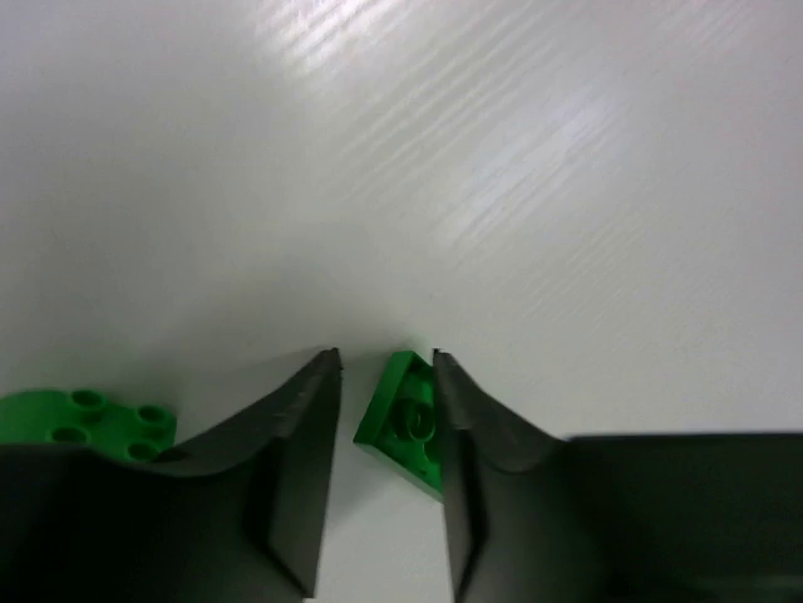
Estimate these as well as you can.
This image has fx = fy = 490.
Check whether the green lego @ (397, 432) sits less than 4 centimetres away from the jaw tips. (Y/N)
Y

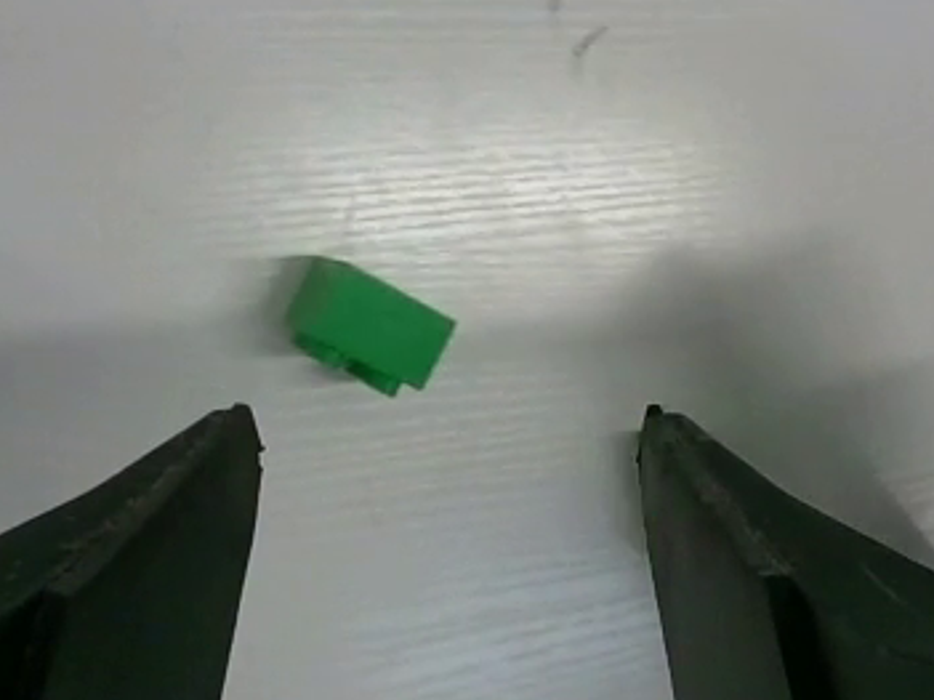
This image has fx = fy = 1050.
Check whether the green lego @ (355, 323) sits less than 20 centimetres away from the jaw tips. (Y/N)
Y

